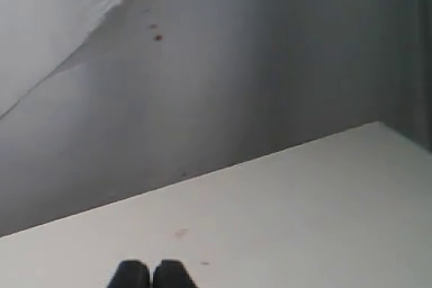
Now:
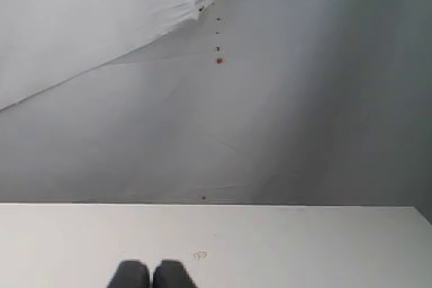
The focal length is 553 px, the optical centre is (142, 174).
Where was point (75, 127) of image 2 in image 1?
[40, 146]
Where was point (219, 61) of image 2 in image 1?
[158, 38]
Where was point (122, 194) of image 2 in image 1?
[106, 197]
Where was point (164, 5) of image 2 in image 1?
[85, 0]
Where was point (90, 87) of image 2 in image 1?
[40, 102]
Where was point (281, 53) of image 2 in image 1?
[215, 12]
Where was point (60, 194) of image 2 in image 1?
[46, 216]
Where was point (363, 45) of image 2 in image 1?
out of view
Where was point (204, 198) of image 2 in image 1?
[186, 177]
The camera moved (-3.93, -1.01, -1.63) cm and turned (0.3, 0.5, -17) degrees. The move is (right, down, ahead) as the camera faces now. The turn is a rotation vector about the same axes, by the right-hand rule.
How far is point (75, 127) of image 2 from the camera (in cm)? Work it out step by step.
Match in image 1: (40, 146)
Lens distortion: small
Corrected for the turn = (40, 146) rotated by (-0.3, -0.5, 17) degrees = (47, 119)
Disparity in x = 47 - 75 = -28 px
Pixels from centre = 47 - 142 = -95 px
Depth = (focal length * move right - pixels from centre * move ahead) / disparity = (553 * (-3.93) - (-95) * (-1.63)) / (-28) = (-2173.29 - 154.85) / (-28) = -2328.14 / (-28) = 83.1 cm
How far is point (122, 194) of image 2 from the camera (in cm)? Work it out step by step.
Match in image 1: (106, 197)
Lens distortion: small
Corrected for the turn = (106, 197) rotated by (-0.3, -0.5, 17) degrees = (96, 188)
Disparity in x = 96 - 122 = -26 px
Pixels from centre = 96 - 142 = -46 px
Depth = (focal length * move right - pixels from centre * move ahead) / disparity = (553 * (-3.93) - (-46) * (-1.63)) / (-26) = (-2173.29 - 74.98) / (-26) = -2248.27 / (-26) = 86.5 cm
